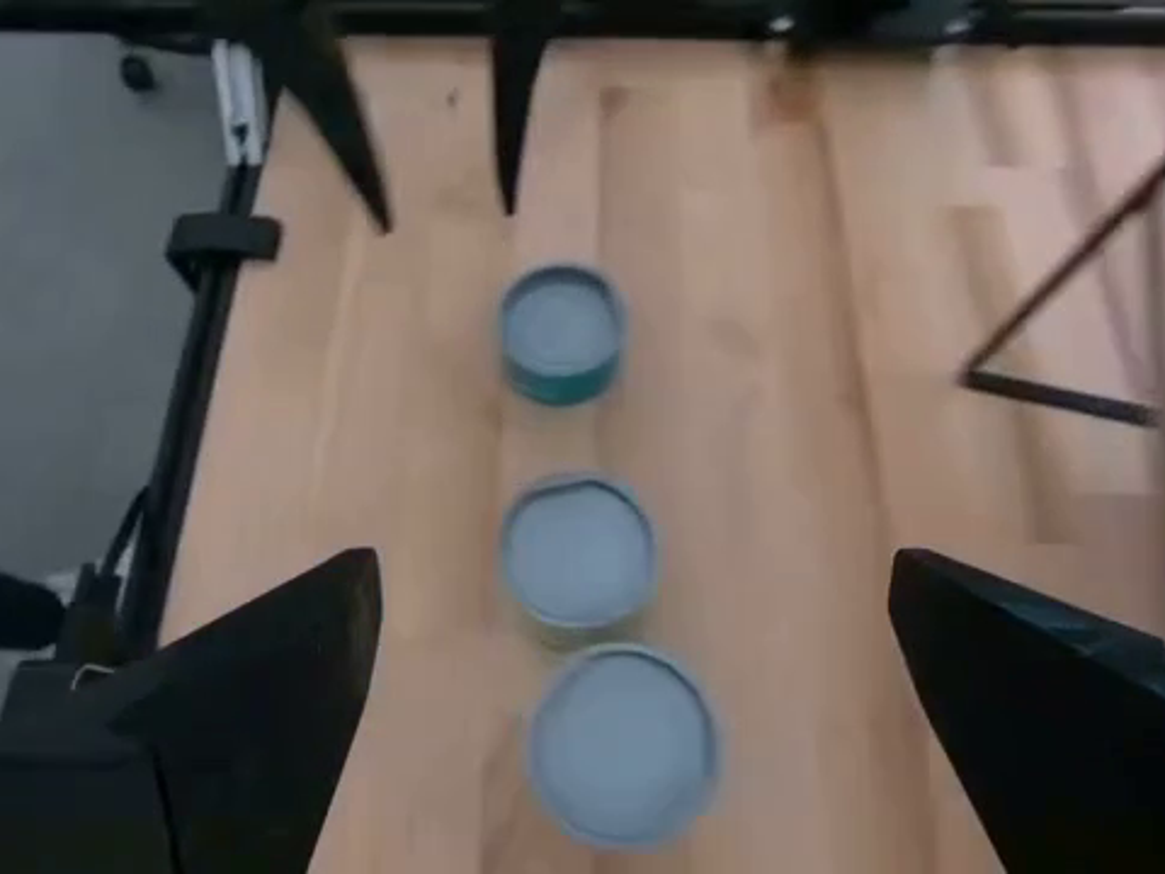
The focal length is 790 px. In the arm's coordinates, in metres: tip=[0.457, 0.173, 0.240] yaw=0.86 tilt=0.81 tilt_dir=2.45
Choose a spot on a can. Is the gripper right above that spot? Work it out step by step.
Can: pixel (622, 741)
Going straight down, the gripper lands at: (615, 720)
Error right in the picture ≈ 0.002 m
Error up in the picture ≈ -0.007 m
Picture right, in the arm's axes = (cos(yaw), sin(yaw)) = (cos(0.86), sin(0.86)) = (0.652, 0.758)
Picture up, in the arm's axes = (-sin(yaw), cos(yaw)) = (-0.758, 0.652)
Move = error right * picture right + error up * picture up = 0.002 * (0.652, 0.758) + (-0.007) * (-0.758, 0.652) = (0.007, -0.003) m
Target = tip + move = (0.457, 0.173) + (0.007, -0.003) = (0.464, 0.170) m
Length of the move = sqrt(0.007^2 + (-0.003)^2) = 0.008 m
Lined up (within 0.02 m)? 0.008 < 0.02, so yes
